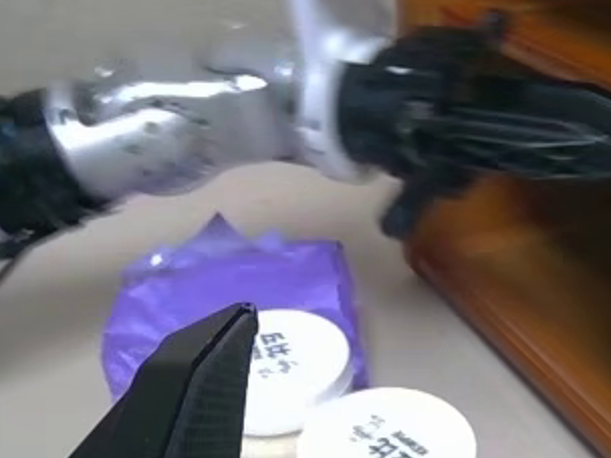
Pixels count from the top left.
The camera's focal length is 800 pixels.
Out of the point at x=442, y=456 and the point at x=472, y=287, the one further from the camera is the point at x=472, y=287.
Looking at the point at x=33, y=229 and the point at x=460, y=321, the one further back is the point at x=460, y=321.
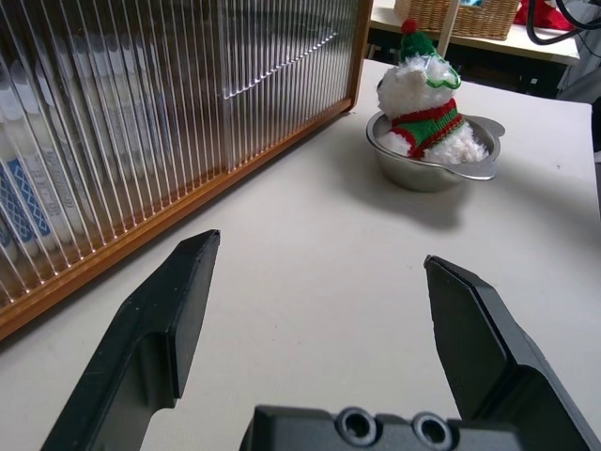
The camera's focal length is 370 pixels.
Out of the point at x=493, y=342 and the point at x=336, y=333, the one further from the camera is the point at x=336, y=333.
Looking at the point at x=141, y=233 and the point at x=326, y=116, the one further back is the point at x=326, y=116.
